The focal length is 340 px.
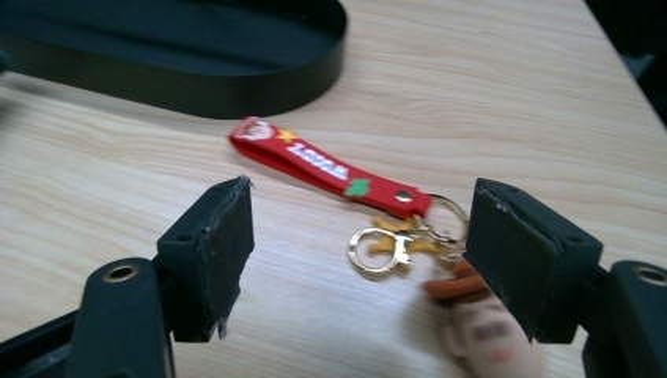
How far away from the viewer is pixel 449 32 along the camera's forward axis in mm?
309

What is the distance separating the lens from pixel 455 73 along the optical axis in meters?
0.26

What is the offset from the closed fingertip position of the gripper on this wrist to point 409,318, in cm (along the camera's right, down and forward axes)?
(2.2, 4.5, 2.4)

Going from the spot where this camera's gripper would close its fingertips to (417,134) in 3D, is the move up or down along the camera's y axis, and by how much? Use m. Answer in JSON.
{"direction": "up", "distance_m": 0.040}

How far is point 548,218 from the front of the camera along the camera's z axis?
75mm

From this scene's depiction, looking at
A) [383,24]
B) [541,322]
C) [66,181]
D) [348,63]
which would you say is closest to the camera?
[541,322]

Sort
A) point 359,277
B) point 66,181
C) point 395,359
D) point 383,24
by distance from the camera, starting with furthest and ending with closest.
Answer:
point 383,24 > point 66,181 > point 359,277 > point 395,359

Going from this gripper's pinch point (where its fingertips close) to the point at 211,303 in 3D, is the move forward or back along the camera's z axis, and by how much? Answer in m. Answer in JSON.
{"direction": "back", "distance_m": 0.041}

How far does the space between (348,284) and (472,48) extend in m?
0.25

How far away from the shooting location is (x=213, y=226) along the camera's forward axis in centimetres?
7.4

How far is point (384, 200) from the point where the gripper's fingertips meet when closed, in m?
0.05

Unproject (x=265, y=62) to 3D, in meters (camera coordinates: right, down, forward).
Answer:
(-0.049, -0.091, 0.246)

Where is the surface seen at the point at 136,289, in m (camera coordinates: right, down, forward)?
(-0.035, 0.018, 0.060)

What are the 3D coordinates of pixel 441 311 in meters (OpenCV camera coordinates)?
(0.044, 0.050, 0.139)

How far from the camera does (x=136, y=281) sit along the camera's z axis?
0.204ft

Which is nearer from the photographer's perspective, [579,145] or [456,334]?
[456,334]

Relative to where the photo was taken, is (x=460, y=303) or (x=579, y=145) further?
(x=579, y=145)

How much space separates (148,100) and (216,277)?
172mm

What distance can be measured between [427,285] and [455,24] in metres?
0.27

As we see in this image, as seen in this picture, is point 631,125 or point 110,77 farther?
point 631,125

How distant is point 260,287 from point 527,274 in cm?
10.0

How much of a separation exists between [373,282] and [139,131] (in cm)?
15.4

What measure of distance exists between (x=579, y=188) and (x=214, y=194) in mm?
198

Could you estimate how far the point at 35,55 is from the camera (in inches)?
8.01

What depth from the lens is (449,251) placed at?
0.515 feet

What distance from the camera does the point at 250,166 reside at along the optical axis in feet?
0.60

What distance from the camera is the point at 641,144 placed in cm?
22.3
